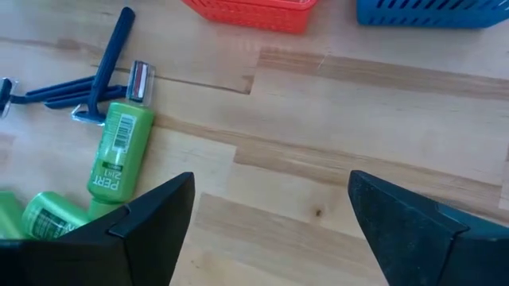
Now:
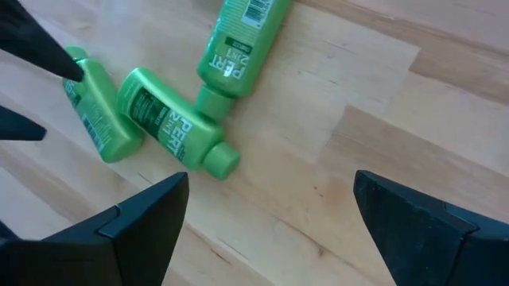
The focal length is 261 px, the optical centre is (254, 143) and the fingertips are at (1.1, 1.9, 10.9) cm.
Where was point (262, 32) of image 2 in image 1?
[128, 154]
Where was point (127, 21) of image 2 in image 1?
[36, 154]
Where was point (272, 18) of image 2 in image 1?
[135, 143]
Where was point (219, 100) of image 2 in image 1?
[105, 207]
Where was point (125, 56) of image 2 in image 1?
[33, 182]
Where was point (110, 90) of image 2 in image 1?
[17, 213]
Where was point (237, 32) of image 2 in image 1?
[109, 157]
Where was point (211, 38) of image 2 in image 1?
[93, 164]
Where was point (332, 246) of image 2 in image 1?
out of view
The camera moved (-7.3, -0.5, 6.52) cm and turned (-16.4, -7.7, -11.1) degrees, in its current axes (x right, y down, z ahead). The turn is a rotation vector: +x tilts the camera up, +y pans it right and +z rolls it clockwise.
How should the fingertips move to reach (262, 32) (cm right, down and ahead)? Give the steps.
In image 1: (128, 154)
Lens distortion: small
With the camera's turn undone = (128, 154) rotated by (16.4, 7.7, 11.1) degrees = (172, 59)
Shift in x = 172 - 262 = -90 px
Pixels from centre = 172 - 254 = -82 px
Depth = (focal length * move right - pixels from centre * move ahead) / shift = (261 * (-7.3) - (-82) * 6.52) / (-90) = (-1905.3 - (-534.64)) / (-90) = -1370.66 / (-90) = 15.2 cm
Right of the camera = (x - centre x) * depth / focal length = (262 - 254) * 15.2 / 261 = 0.5 cm
Down from the camera = (y - centre y) * depth / focal length = (32 - 143) * 15.2 / 261 = -6.5 cm
Offset = (right, down, depth) - fingertips = (0.5, -6.5, 15.2) - (1.1, 1.9, 10.9) = (-0.6, -8.4, 4.3) cm
Between the fingers? no
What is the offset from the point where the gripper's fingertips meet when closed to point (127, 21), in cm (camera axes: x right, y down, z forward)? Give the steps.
In image 1: (36, 154)
Lens distortion: small, but the point shifts too little to triangulate reliably
Estimated depth: about 20.8 cm
Right of the camera: about -10.2 cm
Down from the camera: about -9.9 cm
Offset = (right, down, depth) - fingertips = (-10.2, -9.9, 20.8) - (1.1, 1.9, 10.9) = (-11.3, -11.8, 9.9) cm
Between the fingers? no
